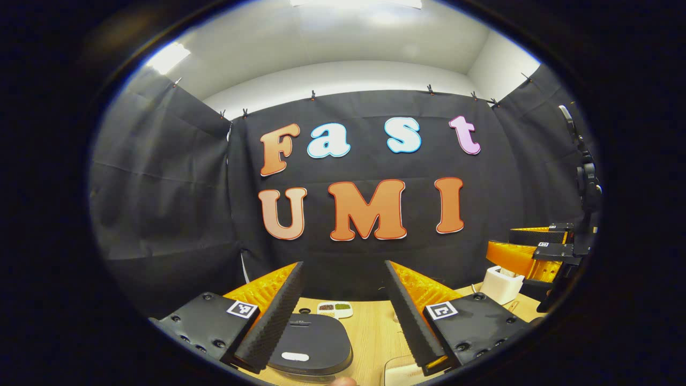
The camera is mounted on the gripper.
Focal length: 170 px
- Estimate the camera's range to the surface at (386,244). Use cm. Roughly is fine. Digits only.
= 73
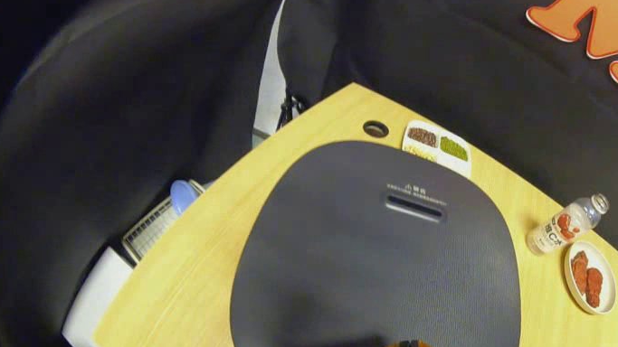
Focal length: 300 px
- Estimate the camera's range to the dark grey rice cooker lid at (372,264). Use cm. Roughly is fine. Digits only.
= 18
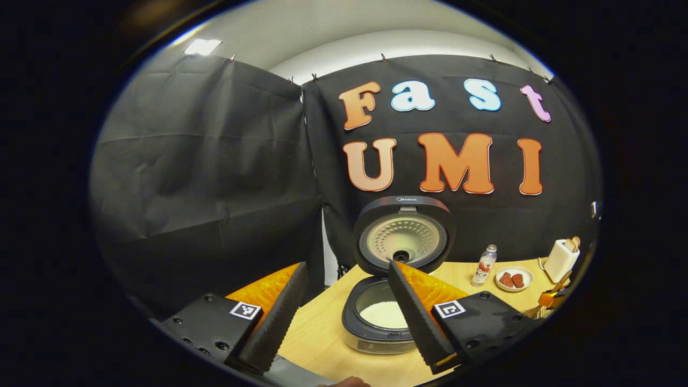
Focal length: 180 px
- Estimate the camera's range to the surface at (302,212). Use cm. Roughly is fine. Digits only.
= 109
